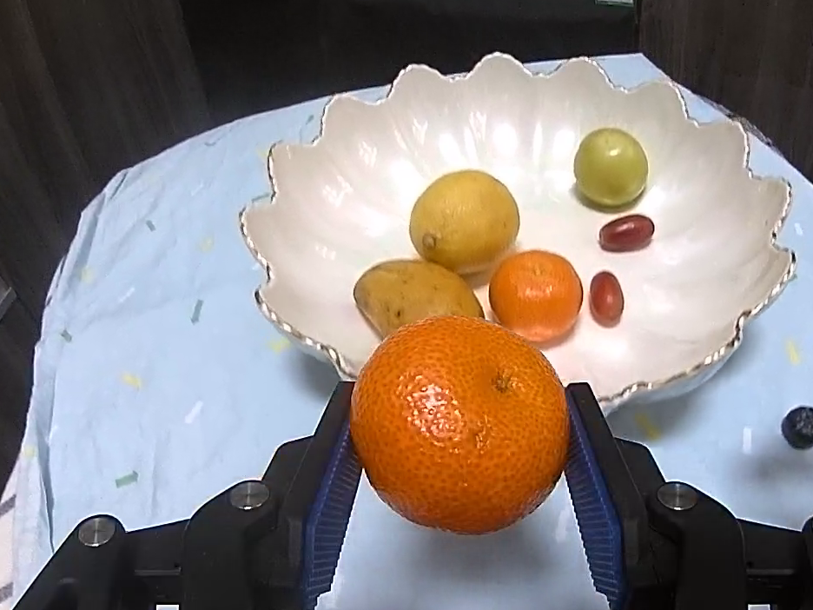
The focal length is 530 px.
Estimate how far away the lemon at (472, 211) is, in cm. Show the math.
Real size ≈ 5.6 cm
Opposite edges: (426, 259), (501, 183)
Size in the image = √((501 - 426)² + (259 - 183)²) = 107 px
Depth = focal length · real size / size in the image = 530 · 5.6 / 107 = 27.7 cm
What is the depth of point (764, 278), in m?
0.210
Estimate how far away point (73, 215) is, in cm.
51.3
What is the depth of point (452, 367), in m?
0.097
